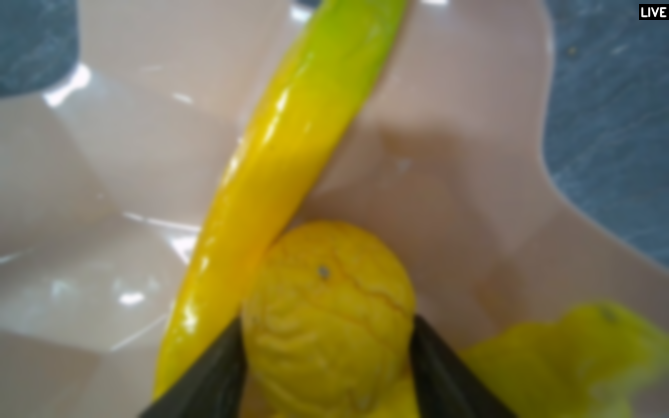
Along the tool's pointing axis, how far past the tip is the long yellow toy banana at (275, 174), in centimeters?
roughly 1.5 centimeters
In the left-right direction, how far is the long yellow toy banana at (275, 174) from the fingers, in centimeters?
left: 2.0 centimeters
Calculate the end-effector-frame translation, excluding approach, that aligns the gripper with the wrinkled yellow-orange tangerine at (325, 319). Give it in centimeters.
left: 0.2 centimeters and up: 2.5 centimeters
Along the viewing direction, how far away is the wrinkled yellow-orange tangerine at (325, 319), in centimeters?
roughly 7.3 centimeters
